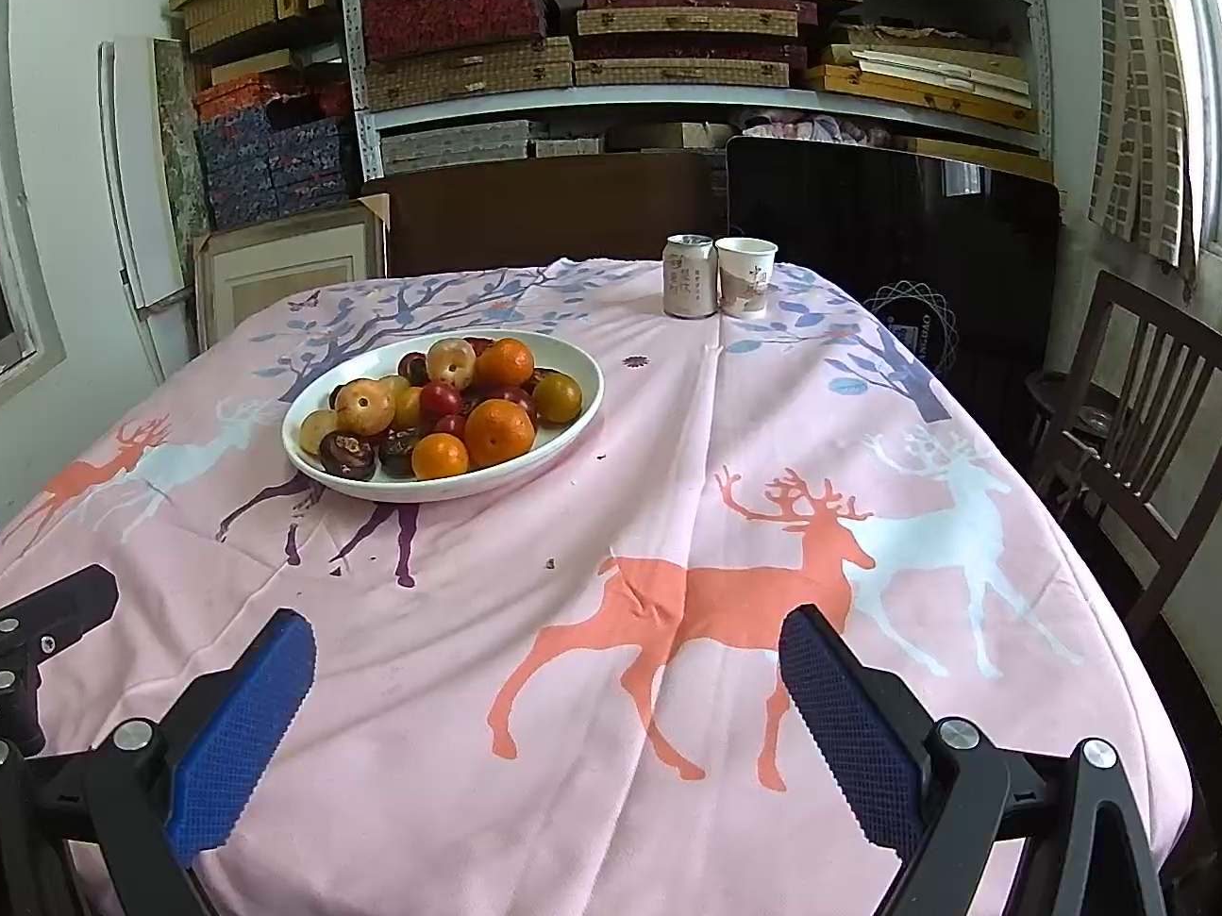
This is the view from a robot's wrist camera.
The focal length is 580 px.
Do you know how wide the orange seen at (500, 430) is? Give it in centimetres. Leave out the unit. 4.5
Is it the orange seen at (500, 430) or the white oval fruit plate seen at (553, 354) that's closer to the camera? orange
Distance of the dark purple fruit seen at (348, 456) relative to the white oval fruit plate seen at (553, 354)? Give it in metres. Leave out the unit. 0.208
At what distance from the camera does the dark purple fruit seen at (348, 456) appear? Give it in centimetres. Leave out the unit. 38.8
